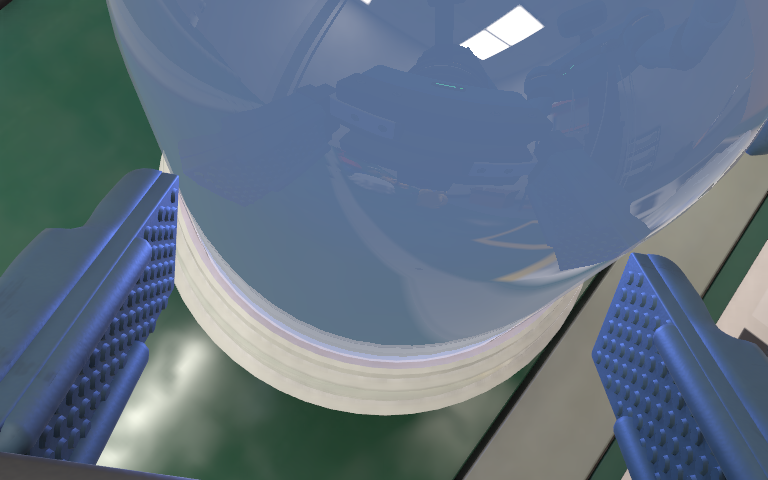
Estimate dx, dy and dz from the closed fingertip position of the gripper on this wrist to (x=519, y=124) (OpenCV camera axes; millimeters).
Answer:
(16, -22, -57)

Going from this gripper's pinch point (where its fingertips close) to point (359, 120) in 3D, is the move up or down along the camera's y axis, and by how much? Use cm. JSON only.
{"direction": "up", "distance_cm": 2.3}

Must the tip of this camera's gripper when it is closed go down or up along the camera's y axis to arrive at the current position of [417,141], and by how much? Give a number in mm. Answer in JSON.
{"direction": "up", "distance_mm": 20}

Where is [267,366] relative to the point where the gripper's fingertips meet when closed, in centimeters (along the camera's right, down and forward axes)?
(-4.2, 3.6, 8.2)

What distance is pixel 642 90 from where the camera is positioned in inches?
3.84

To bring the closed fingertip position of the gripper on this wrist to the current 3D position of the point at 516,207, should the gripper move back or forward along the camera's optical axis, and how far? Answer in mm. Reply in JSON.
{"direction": "back", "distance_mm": 47}

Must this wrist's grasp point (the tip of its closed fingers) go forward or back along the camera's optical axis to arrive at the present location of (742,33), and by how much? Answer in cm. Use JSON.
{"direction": "back", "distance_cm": 5.2}

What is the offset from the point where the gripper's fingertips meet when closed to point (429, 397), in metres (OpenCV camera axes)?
(0.012, 0.047, 0.086)

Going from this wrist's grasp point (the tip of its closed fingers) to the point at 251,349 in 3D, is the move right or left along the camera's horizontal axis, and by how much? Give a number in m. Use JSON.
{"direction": "left", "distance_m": 0.046}

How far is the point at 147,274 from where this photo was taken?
0.422 ft

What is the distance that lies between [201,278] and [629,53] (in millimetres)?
163

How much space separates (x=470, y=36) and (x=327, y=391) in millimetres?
165

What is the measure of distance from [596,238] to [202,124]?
0.067 m

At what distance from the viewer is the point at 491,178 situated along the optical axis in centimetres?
10.2

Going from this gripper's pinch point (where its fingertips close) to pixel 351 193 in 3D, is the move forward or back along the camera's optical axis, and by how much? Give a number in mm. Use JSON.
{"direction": "back", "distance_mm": 46}

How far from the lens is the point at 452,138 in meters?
0.098

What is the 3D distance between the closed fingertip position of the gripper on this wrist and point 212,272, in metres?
0.085

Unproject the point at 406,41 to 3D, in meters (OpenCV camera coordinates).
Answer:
(0.003, -0.026, 0.091)

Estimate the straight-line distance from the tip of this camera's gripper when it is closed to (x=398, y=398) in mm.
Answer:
94

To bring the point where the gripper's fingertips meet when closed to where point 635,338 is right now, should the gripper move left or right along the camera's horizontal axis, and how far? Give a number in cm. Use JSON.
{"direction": "right", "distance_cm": 4.7}
